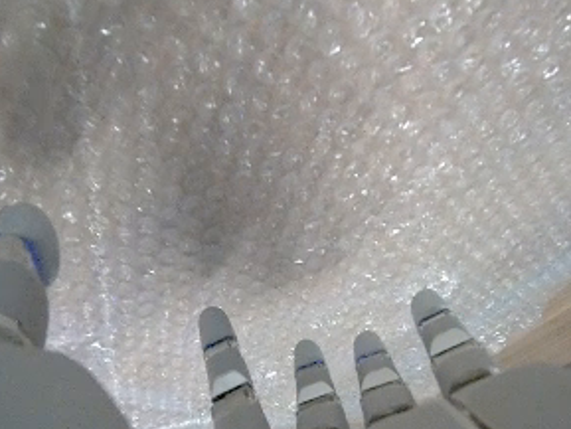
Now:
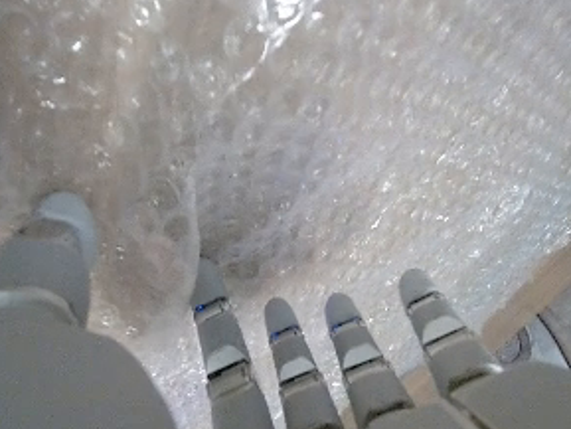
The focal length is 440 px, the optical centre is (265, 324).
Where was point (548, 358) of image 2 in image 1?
out of view
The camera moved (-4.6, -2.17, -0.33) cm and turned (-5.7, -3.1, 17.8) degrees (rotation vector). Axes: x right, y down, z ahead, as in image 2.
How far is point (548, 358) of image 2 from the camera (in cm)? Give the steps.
Same point in image 1: out of view, so can't triangulate
Depth by eye ≈ 63.4 cm
